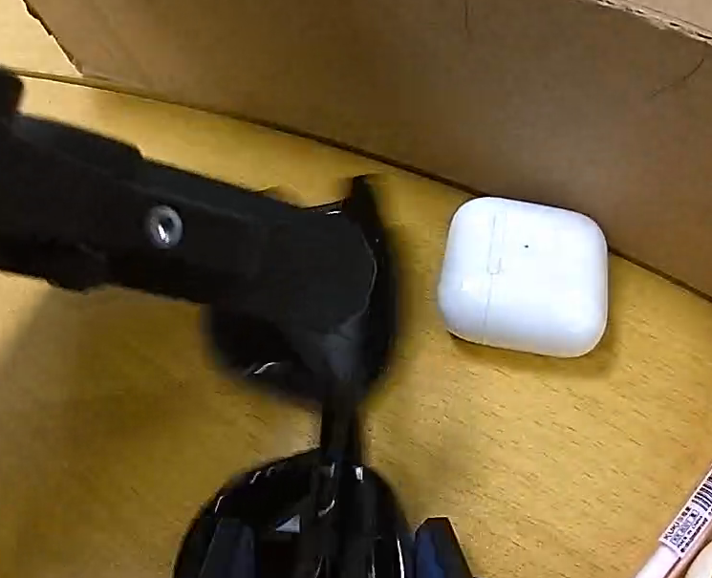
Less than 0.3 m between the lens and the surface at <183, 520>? Yes
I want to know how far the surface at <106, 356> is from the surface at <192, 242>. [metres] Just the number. 0.105
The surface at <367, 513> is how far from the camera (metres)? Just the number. 0.116
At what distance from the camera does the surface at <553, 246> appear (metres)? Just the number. 0.141
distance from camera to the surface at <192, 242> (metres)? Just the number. 0.078
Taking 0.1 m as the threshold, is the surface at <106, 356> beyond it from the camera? Yes
